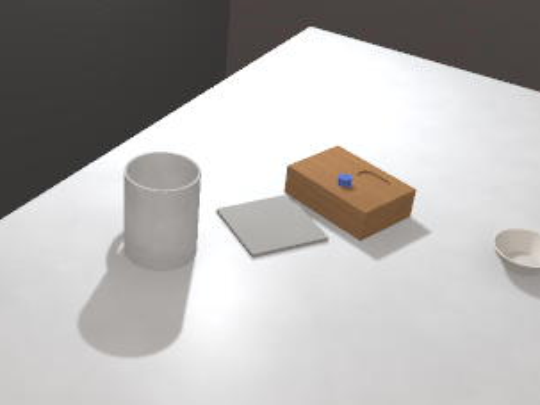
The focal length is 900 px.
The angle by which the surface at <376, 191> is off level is 3°.
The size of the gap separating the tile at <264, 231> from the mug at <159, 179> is 2.1 inches.
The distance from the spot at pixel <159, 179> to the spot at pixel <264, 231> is 5.8 inches.
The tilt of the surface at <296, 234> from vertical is 89°.
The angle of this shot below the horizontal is 33°.
